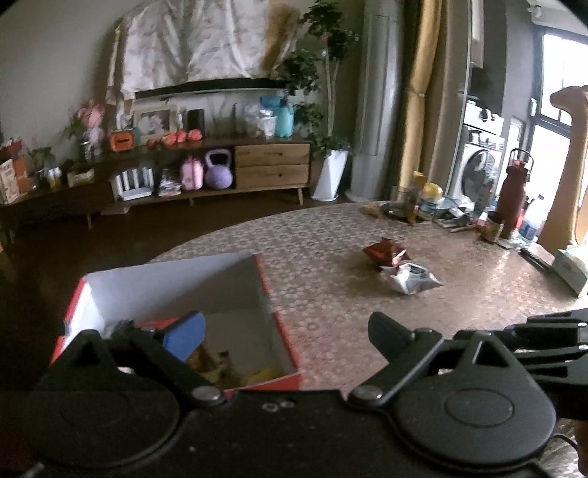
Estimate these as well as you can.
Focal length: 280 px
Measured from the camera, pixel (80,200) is 56.9 inches away.
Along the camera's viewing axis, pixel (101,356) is 2.7 inches out.
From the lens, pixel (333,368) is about 14.2 inches away.
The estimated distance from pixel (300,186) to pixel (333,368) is 64.9 inches.
